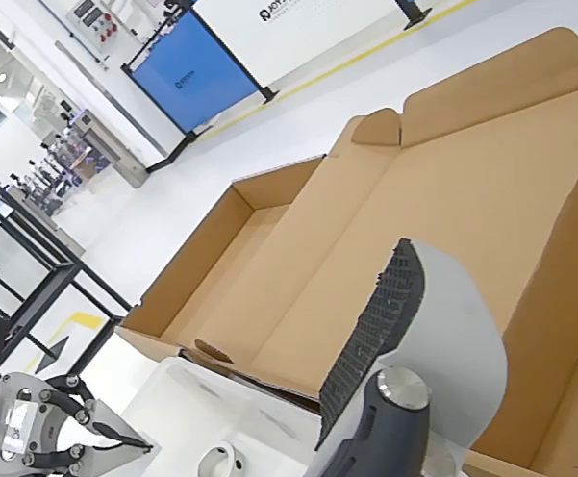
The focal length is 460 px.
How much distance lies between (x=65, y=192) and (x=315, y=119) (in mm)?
3387

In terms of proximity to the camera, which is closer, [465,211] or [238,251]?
[465,211]

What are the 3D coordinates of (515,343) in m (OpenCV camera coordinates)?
(0.128, 0.065, 0.313)

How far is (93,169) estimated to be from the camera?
5.077 meters

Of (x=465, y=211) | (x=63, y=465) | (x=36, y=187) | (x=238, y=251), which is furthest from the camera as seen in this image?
(x=36, y=187)

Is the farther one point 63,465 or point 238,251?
point 238,251

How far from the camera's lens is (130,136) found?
4.412 metres

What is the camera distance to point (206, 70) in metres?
4.149

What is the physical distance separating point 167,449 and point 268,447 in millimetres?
100

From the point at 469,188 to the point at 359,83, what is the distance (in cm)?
270.2

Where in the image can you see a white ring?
[221,465]

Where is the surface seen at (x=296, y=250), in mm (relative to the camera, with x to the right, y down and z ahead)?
(3, 23, 531)

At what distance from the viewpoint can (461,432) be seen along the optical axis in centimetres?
9.3

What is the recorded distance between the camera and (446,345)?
0.312 feet

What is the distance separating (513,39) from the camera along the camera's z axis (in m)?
2.200

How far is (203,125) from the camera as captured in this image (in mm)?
4860

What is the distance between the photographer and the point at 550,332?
1.088ft

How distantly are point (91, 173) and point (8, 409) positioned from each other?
17.252ft
